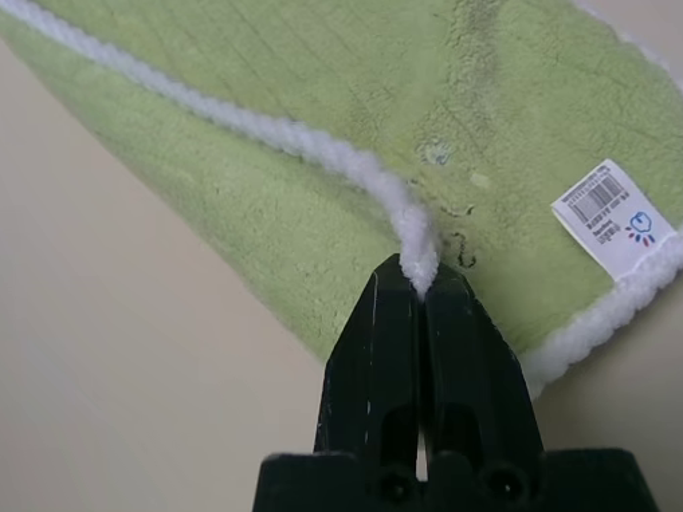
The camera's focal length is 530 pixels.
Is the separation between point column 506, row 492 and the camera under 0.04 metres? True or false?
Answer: false
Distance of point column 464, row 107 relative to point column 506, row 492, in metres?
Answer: 0.126 metres
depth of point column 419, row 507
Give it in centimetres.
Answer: Somewhere near 6.2 centimetres.
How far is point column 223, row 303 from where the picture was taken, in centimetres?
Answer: Somewhere near 20.0 centimetres.
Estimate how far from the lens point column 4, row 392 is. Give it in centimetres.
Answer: Roughly 20.2 centimetres from the viewpoint.
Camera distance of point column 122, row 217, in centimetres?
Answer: The camera is 22.2 centimetres from point column 122, row 217.
